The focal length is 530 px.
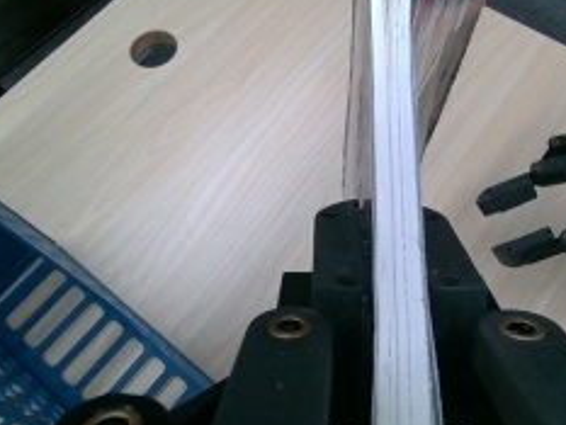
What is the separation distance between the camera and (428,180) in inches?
18.55

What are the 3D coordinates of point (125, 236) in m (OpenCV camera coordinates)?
(-0.138, 0.022, 0.480)

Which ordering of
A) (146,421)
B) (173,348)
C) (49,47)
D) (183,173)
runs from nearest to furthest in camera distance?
(146,421) < (173,348) < (183,173) < (49,47)

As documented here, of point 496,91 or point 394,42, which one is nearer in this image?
point 394,42

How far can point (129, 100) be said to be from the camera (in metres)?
0.54

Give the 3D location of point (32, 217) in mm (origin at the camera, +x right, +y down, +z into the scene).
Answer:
(-225, 5, 499)

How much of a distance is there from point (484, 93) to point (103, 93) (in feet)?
1.25

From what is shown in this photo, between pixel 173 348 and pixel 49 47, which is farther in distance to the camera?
pixel 49 47

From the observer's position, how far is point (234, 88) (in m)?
0.54

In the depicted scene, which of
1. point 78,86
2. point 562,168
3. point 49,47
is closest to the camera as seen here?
point 562,168

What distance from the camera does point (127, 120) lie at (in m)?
0.53

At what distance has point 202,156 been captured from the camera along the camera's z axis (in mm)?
506

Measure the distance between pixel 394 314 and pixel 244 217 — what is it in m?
0.41

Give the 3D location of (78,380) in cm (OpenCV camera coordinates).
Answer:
(-16.1, 13.3, 43.2)

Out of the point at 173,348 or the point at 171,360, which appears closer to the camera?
the point at 171,360

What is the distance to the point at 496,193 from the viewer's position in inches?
14.03

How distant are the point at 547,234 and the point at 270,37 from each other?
1.170 feet

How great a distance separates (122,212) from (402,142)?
437mm

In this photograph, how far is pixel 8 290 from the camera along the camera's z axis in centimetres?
47.1

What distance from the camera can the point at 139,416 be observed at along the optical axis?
0.06 meters

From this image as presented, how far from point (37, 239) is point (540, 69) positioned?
0.47m

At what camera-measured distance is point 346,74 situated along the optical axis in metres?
0.53

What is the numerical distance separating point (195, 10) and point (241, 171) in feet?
0.68
